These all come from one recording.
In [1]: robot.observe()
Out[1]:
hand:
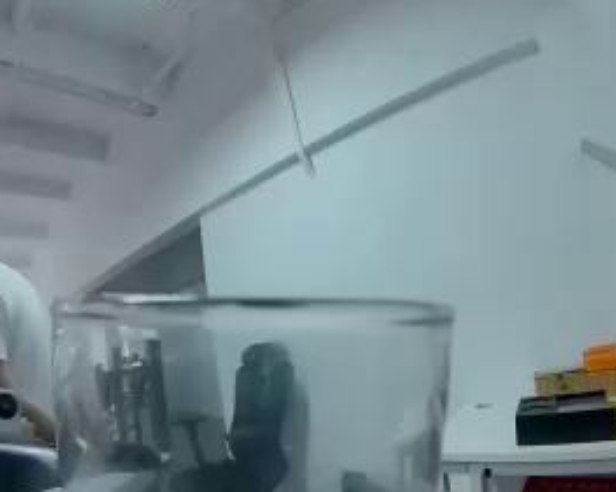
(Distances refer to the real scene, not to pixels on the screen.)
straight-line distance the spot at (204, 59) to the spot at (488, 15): 2.07 m
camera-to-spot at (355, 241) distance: 1.76 m
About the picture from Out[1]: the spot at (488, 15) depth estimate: 1.41 m
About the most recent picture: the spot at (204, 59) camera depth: 2.63 m
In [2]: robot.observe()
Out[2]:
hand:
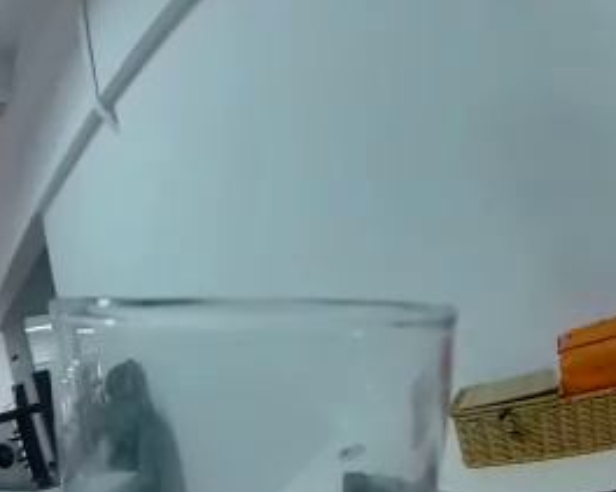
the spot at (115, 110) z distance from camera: 1.27 m
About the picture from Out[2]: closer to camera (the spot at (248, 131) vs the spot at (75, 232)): The spot at (248, 131)
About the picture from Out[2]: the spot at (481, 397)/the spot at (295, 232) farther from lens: The spot at (295, 232)
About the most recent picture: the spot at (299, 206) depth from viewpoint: 0.81 m
